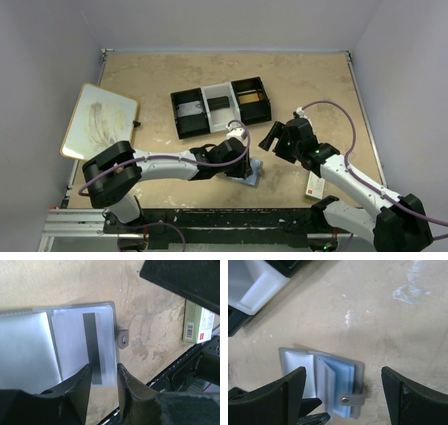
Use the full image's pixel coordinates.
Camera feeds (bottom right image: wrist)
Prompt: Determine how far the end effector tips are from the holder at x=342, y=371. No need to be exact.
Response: 0.07 metres

